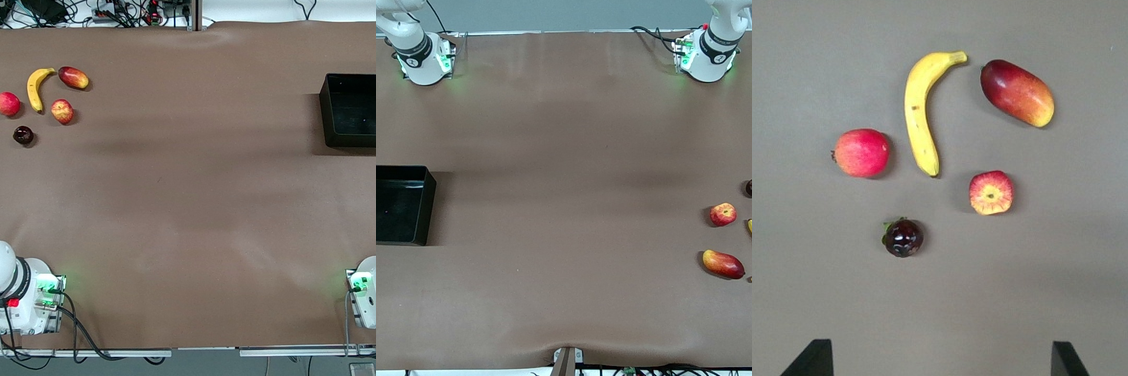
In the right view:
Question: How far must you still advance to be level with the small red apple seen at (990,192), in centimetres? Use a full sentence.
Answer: The forward offset of the small red apple seen at (990,192) from the gripper's fingertips along the gripper's axis is 38.4 centimetres.

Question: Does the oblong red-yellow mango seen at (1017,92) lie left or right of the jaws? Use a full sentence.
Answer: Aligning the TCP with the oblong red-yellow mango seen at (1017,92) requires a shift to the right.

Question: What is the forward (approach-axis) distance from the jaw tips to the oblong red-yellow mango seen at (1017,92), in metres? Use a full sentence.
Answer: The forward offset of the oblong red-yellow mango seen at (1017,92) from the gripper's fingertips along the gripper's axis is 0.377 metres.

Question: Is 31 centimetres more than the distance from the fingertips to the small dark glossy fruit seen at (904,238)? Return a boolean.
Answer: false

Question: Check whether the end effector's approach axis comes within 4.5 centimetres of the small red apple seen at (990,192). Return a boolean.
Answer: false

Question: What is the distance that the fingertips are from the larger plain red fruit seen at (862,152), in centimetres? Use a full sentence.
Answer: The Euclidean distance from the gripper fingertips to the larger plain red fruit seen at (862,152) is 42.9 centimetres.

